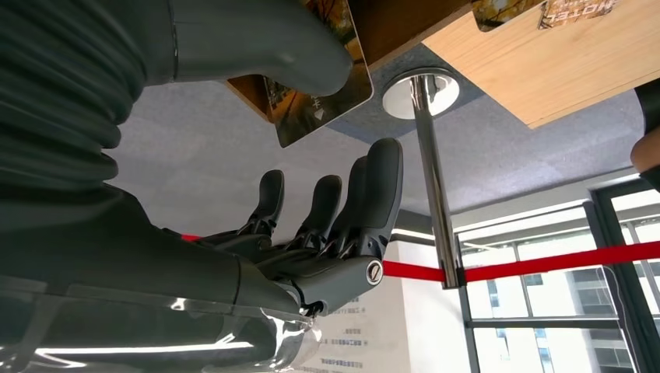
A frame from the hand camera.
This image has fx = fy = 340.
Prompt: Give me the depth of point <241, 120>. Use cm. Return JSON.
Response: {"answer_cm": 150.4}

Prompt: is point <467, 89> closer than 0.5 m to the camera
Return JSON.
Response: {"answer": false}

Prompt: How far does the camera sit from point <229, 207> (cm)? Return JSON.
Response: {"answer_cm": 249.8}

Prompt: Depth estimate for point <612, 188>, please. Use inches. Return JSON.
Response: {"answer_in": 79.7}

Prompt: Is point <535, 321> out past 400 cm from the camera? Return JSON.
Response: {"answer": false}

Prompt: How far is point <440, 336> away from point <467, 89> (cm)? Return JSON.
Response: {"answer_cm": 183.7}

